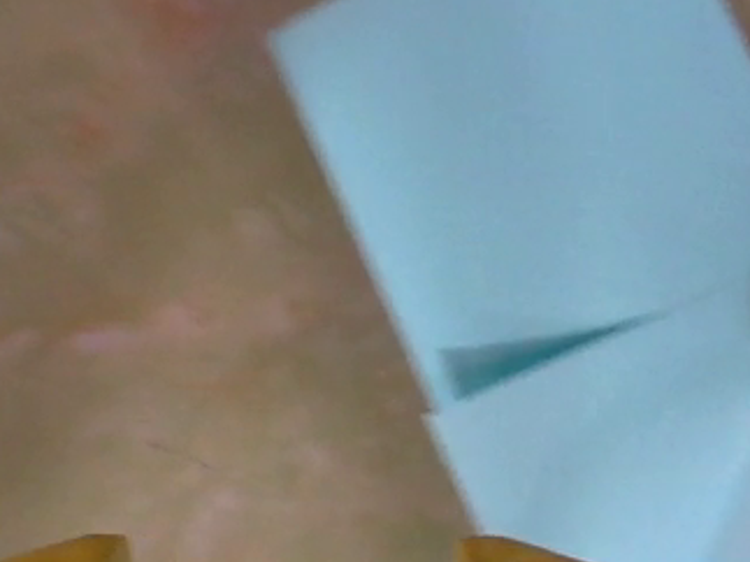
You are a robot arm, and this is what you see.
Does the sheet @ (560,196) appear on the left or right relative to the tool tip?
right
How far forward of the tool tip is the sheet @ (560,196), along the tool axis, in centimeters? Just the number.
12.2
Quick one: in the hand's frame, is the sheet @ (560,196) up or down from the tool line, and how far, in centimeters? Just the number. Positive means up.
-2.2
